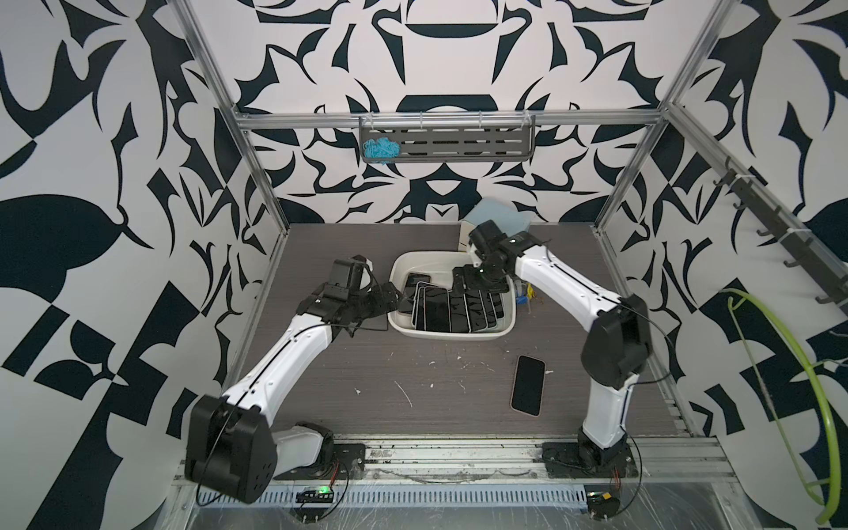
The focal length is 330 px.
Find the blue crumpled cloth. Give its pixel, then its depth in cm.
(382, 150), 92.2 cm
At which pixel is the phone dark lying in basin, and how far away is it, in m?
(406, 297), 1.009 m
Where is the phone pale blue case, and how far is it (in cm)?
(479, 317), 95.2 cm
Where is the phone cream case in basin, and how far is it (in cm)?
(435, 320), 93.4 cm
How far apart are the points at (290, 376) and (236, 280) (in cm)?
61.6
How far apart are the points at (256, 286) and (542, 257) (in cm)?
93.9
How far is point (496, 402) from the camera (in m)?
0.838
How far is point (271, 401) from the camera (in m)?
0.441
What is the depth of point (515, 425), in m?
0.810
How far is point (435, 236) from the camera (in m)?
1.213
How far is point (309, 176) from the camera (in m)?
1.102
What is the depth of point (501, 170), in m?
1.098
